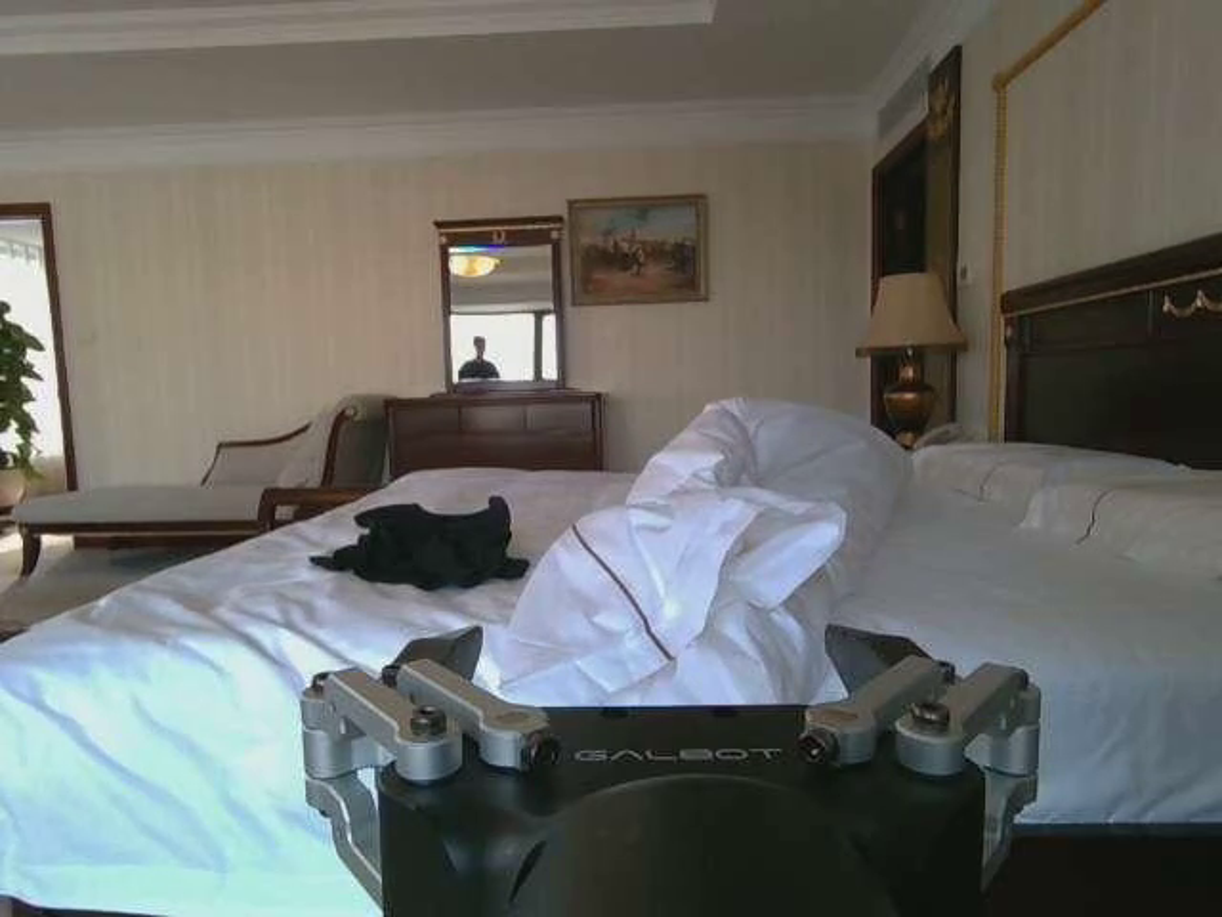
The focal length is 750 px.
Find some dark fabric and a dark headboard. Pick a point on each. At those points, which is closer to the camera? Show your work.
Dark fabric: at (413, 545), depth ≈ 116.4 cm
Dark headboard: at (1114, 344), depth ≈ 204.5 cm
Comparison: 116.4 < 204.5
Answer: dark fabric
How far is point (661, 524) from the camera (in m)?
0.790
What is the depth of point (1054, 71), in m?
2.379
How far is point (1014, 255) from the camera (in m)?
2.643
